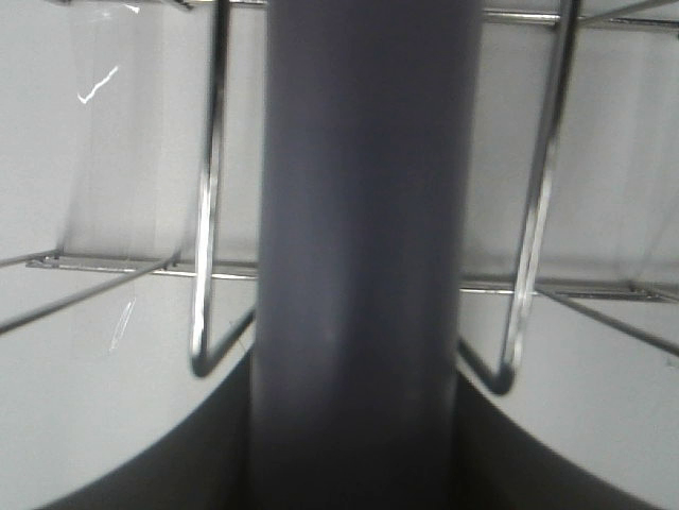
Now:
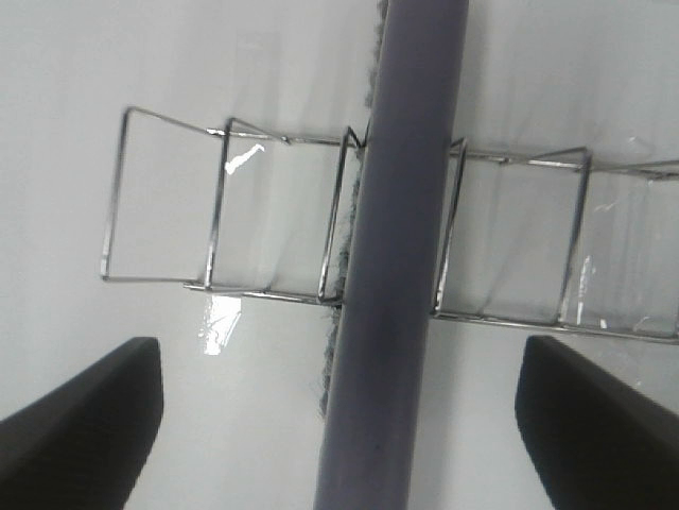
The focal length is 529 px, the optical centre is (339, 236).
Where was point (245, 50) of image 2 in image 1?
out of view
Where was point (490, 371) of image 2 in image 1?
[531, 363]
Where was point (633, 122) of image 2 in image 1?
out of view
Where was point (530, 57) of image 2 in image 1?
out of view
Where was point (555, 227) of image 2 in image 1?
[642, 133]
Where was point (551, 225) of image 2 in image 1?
[635, 130]
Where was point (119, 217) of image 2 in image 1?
out of view
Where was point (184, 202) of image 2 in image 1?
[12, 120]
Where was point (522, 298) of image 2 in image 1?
[584, 250]
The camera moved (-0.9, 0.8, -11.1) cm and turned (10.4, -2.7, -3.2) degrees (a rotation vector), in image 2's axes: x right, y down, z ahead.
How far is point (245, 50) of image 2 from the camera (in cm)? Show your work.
In image 1: out of view, so can't triangulate
Depth ≈ 28.4 cm
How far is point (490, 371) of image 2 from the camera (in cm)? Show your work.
In image 1: (531, 363)
Lens distortion: small
Without the rotation = (531, 363) rotated by (-10.4, 2.7, 3.2) degrees = (563, 487)
Shift in y = 487 − 371 = 116 px
Pixels from centre = 487 − 236 = 251 px
Depth = (focal length × move down − pixels from centre × move ahead) ÷ shift = (529 × 0.8 − 251 × (-11.1)) ÷ 116 = (423.2 − (-2786.1)) ÷ 116 = 3209.3 ÷ 116 = 27.7 cm
